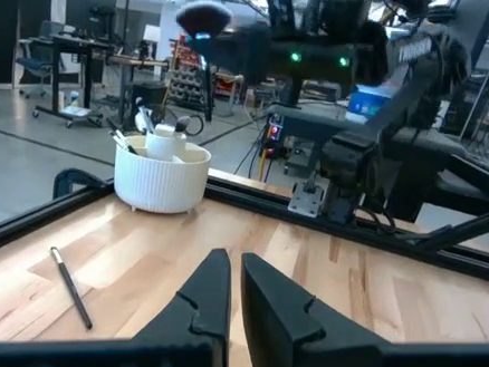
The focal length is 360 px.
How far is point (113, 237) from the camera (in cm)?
47.4
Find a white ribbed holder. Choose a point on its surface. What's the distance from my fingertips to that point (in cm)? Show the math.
Where the fingertips would meet: pixel (240, 267), depth ≈ 11.0 cm
White ribbed holder: pixel (160, 185), depth ≈ 52.6 cm
Forward = object depth - fingertip depth = 52.6 - 11.0 = 41.6 cm
Right of the fingertips ≈ -7.7 cm
Down from the fingertips ≈ -4.6 cm
Total distance = √(forward² + right² + down²) = √(41.6² + (-7.7)² + (-4.6)²) = 42.6 cm
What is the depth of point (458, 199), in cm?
81.2
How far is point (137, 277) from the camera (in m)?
0.403
